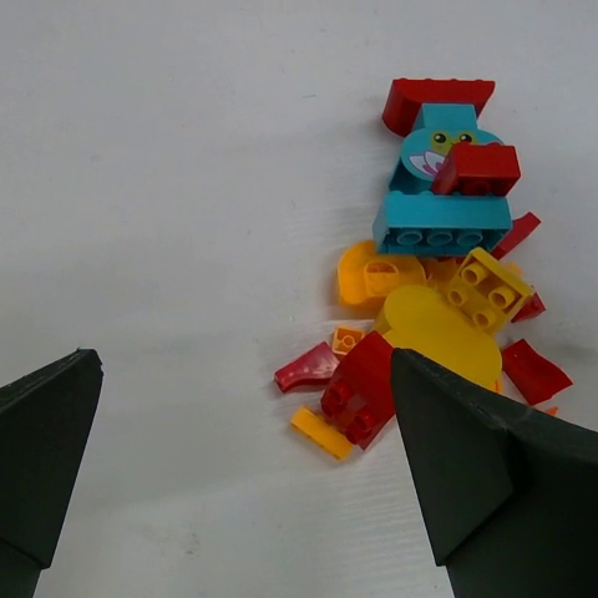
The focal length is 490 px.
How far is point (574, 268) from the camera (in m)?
0.286
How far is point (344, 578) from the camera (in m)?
0.228
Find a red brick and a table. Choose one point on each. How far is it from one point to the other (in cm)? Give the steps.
Red brick: at (477, 168), depth ≈ 23.9 cm
Table: at (107, 150), depth ≈ 32.2 cm
Difference across the image ≈ 21.2 cm
Depth difference = 32.2 - 23.9 = 8.3 cm
Total distance = √(difference across the image² + depth difference²) = √(21.2² + 8.3²) = 22.8 cm
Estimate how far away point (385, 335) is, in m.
0.230
